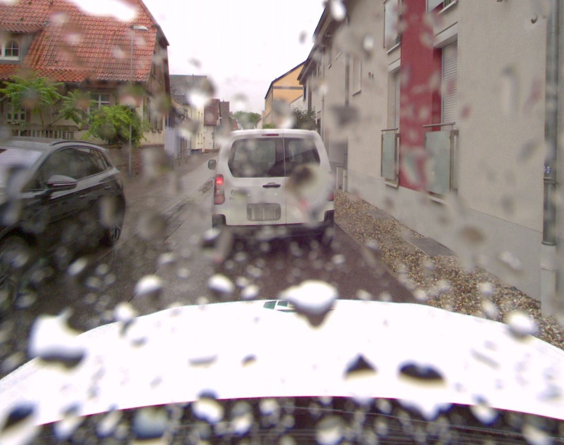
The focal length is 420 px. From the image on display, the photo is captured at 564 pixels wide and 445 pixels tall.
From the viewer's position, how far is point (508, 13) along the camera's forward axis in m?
4.30

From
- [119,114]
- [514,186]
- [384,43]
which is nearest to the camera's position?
[514,186]

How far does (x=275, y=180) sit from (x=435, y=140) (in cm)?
258

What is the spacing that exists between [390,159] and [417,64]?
2320mm

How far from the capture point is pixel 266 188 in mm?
5870

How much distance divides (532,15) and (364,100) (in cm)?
732

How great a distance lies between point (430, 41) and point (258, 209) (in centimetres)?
392

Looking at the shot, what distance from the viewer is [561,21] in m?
3.52

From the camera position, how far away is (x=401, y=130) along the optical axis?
26.7 feet

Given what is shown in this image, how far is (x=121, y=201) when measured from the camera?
699 cm

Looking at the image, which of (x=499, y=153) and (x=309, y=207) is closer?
(x=499, y=153)

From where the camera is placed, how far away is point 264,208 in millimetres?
5955

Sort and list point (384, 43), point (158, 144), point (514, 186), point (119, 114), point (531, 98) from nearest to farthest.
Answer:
point (531, 98) < point (514, 186) < point (384, 43) < point (119, 114) < point (158, 144)

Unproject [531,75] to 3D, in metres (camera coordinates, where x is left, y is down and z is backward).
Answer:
(-2.53, -1.46, -4.03)

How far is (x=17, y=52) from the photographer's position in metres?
18.1

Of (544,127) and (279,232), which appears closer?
(544,127)

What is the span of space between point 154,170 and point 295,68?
111 feet

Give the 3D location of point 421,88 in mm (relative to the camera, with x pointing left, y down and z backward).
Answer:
(-2395, -2253, -6909)

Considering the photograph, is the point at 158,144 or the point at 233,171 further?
the point at 158,144

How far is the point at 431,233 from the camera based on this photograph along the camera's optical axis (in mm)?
6863

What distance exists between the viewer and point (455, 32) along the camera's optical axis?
5574mm

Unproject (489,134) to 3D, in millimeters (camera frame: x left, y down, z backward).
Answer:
(-2493, -1033, -4911)

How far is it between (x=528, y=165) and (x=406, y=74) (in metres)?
4.13
